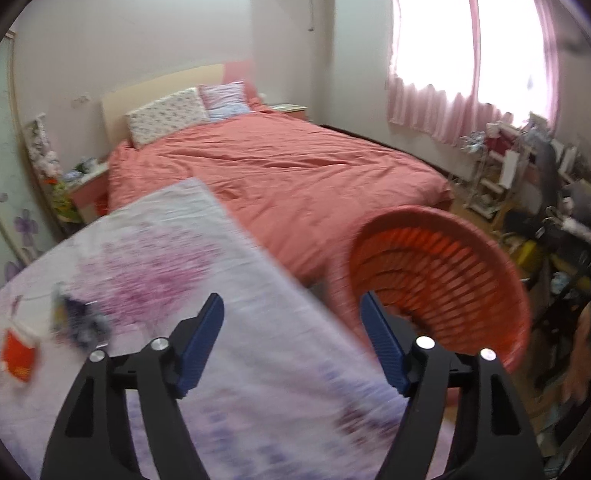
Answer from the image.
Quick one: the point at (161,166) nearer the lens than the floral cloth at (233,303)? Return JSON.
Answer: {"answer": false}
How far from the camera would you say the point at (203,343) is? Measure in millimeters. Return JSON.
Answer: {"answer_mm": 82}
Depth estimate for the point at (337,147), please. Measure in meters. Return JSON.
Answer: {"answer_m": 1.146}
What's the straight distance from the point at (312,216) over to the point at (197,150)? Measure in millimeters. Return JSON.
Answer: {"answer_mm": 903}
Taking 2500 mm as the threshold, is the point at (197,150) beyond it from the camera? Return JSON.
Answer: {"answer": false}
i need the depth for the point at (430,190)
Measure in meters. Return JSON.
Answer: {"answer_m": 0.868}
